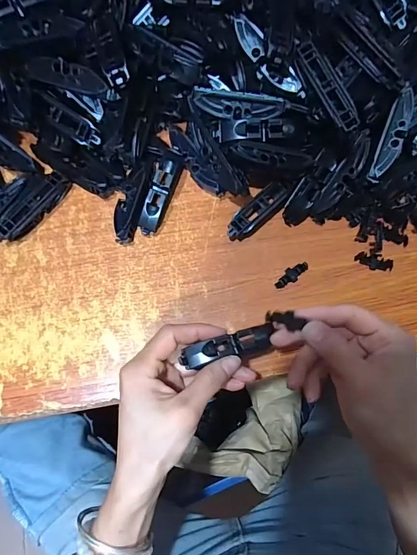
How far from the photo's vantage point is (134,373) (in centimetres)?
24.4

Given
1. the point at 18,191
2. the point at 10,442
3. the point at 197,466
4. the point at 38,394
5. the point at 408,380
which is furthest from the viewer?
the point at 197,466

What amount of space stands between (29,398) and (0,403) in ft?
0.078

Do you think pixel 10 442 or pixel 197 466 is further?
pixel 197 466

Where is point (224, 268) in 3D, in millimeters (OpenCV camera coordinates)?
(16, -5, 352)

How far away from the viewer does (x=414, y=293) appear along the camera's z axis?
346 millimetres

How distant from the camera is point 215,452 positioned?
21.57 inches

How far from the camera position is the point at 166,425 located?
233 mm

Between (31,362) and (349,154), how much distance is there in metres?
0.332

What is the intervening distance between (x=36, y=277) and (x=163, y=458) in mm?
206

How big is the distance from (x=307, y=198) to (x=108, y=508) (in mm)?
299

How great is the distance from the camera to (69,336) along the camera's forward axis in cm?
33.3

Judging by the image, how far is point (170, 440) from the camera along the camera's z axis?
0.759 feet

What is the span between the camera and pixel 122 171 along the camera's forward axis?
36.2cm

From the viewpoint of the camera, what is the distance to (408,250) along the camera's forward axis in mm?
355

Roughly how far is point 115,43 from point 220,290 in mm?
209

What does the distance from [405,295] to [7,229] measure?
0.365m

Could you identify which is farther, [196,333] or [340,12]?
[340,12]

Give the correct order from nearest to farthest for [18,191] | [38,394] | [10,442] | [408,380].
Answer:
[408,380]
[38,394]
[18,191]
[10,442]

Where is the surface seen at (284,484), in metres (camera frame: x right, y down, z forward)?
(0.098, 0.270, 0.443)

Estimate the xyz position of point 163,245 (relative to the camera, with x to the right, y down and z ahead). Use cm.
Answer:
(-4.1, -2.5, 35.9)

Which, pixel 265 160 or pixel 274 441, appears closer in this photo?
pixel 265 160

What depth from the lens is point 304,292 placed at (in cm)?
34.3
